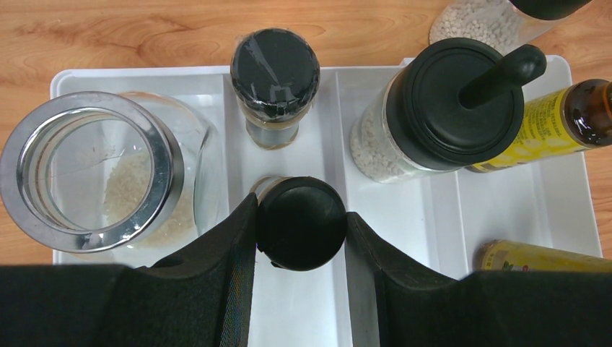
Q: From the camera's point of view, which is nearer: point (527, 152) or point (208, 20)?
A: point (527, 152)
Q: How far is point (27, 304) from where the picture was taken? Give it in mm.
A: roughly 31 mm
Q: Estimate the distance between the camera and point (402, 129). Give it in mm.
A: roughly 154 mm
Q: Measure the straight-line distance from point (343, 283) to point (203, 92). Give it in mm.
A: roughly 181 mm
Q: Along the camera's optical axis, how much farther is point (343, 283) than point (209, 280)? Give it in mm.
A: roughly 175 mm
